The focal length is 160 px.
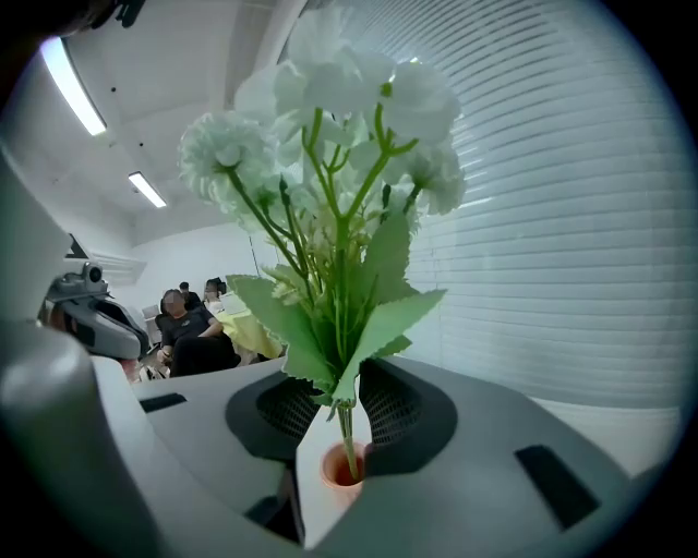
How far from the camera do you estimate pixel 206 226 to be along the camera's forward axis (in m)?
2.998

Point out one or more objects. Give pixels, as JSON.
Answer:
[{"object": "small pink vase", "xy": [343, 465]}]

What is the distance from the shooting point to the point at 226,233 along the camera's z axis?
10.785 feet

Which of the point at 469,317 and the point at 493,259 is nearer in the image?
the point at 493,259

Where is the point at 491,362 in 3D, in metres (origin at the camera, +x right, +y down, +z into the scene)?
(0.268, 0.164, 0.227)

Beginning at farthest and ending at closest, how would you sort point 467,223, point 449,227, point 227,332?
point 227,332 > point 449,227 > point 467,223

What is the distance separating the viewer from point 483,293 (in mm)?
231

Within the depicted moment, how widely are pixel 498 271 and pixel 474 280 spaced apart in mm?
44

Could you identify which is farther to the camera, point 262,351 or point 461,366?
point 262,351

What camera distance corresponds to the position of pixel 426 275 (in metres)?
0.320

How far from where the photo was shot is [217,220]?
10.345ft

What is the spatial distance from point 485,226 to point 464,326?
186mm

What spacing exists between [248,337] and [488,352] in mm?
1674

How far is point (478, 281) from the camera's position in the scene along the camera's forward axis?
236mm

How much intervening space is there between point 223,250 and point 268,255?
2482mm

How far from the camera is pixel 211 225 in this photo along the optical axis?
305.2 cm

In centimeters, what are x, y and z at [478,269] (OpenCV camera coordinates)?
(21.8, -0.8, 23.3)

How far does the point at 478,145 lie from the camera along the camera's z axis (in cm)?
17.4
